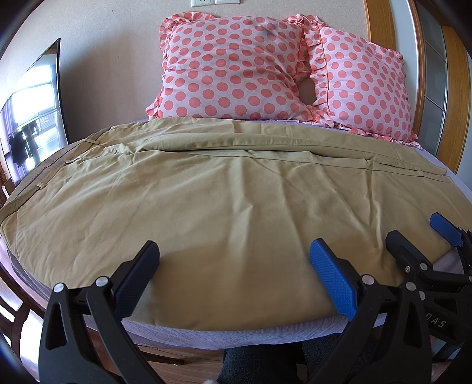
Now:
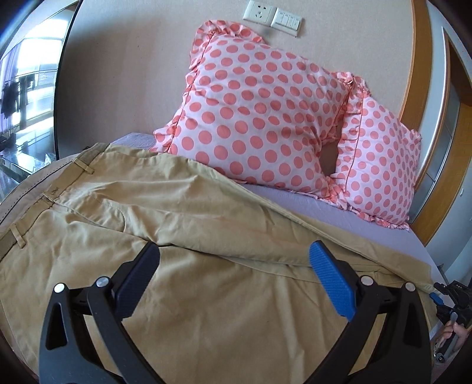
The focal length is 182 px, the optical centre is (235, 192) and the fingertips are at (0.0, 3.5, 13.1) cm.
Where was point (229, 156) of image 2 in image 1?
[202, 103]
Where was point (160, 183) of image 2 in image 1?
[147, 132]
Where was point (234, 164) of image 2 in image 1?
[207, 107]
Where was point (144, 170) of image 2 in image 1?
[138, 132]
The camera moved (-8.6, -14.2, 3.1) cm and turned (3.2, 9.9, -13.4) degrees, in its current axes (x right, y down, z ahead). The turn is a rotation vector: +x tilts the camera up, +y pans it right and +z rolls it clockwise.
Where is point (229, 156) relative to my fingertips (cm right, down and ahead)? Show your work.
Match in image 1: (202, 103)
Lens distortion: too large to triangulate
Depth ≈ 36.3 cm
Right of the camera ≈ -1.2 cm
Down from the camera ≈ -7.4 cm
From the fingertips = (right, down, depth) - fingertips = (-1.2, -7.4, 36.3) - (0.0, 3.5, 13.1) = (-1.2, -10.9, 23.2) cm
Would closing now pinch that exact spot? no
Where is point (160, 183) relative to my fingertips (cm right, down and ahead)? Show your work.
Match in image 1: (147, 132)
Lens distortion: too large to triangulate
Depth ≈ 28.3 cm
Right of the camera ≈ -12.5 cm
Down from the camera ≈ -1.5 cm
From the fingertips = (right, down, depth) - fingertips = (-12.5, -1.5, 28.3) - (0.0, 3.5, 13.1) = (-12.5, -5.0, 15.2) cm
Would closing now pinch that exact spot? no
